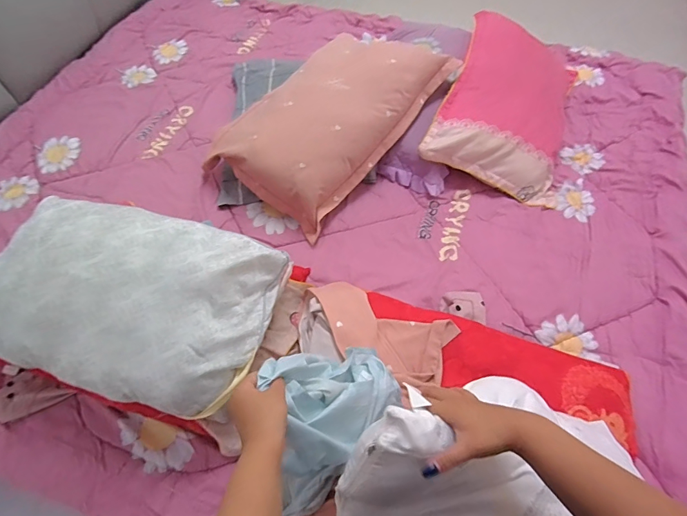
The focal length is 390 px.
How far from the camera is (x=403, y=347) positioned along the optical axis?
820mm

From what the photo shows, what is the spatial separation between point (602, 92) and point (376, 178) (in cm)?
80.8

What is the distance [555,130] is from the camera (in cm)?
112.9

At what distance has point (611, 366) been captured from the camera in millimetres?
817

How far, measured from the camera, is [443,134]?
1.047 m

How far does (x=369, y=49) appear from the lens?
1059 millimetres

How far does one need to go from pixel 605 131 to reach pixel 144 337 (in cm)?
135.6

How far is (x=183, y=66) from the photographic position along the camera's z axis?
4.748ft

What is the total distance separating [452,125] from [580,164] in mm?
413

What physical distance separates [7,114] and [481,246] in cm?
156.4

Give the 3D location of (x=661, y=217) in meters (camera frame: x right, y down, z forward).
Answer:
(0.809, -0.102, 1.004)

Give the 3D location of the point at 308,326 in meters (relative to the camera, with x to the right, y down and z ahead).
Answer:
(-0.076, 0.146, 0.850)

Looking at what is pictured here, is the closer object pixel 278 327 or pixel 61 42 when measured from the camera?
pixel 278 327

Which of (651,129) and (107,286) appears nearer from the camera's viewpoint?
(107,286)

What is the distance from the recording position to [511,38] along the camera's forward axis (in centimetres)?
117.4

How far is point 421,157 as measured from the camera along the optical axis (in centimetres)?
106.5

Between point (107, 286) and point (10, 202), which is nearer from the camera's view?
point (107, 286)

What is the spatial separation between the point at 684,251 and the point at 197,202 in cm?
123.5

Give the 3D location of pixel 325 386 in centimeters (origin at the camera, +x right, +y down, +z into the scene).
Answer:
(-2.5, 18.1, 55.9)

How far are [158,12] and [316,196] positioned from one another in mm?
1253

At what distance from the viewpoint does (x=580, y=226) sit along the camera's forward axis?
1024 mm

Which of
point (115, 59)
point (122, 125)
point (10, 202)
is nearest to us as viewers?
point (10, 202)

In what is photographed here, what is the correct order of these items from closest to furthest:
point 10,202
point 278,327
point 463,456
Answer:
point 463,456
point 278,327
point 10,202
